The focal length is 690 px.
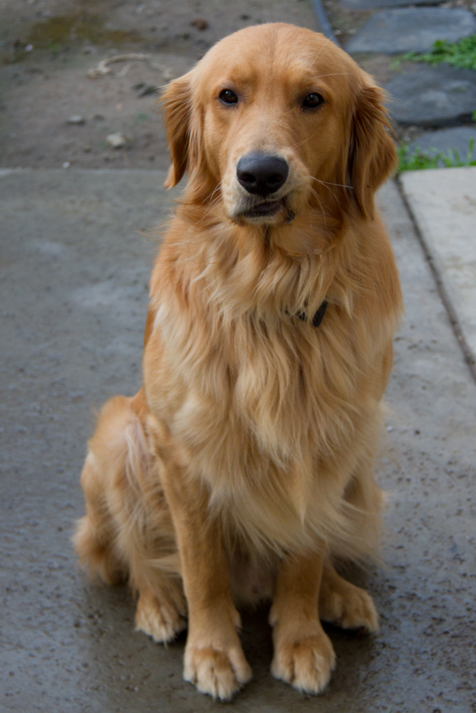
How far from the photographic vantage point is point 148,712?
190cm

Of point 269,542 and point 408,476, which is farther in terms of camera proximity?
point 408,476

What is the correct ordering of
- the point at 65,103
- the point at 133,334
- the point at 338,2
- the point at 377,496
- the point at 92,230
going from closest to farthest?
the point at 377,496 → the point at 133,334 → the point at 92,230 → the point at 65,103 → the point at 338,2

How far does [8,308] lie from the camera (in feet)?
11.4

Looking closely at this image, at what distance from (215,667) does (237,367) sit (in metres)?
0.87

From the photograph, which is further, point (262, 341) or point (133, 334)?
point (133, 334)

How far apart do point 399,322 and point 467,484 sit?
3.01 ft

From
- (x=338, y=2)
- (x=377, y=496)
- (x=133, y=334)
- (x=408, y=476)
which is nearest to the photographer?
(x=377, y=496)

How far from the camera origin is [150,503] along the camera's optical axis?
7.06 feet

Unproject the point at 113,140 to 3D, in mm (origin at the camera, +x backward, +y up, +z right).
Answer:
(-4883, 1538, -884)

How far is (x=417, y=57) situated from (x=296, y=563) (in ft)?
16.6

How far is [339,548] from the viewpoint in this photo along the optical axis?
2.27 m

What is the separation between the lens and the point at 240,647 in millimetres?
2041

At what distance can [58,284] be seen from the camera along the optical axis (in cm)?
365

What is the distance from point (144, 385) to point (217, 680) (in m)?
0.87

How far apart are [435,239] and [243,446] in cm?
241

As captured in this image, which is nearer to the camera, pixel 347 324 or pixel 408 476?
pixel 347 324

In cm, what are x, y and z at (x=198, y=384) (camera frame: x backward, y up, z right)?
(-181, -7, -10)

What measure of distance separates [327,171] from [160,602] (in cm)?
140

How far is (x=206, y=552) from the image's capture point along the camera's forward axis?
78.2 inches

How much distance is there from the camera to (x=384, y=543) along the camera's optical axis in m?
2.42

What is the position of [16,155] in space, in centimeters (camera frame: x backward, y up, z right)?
(-477, 140, -154)

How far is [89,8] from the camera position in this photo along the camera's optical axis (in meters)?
7.14
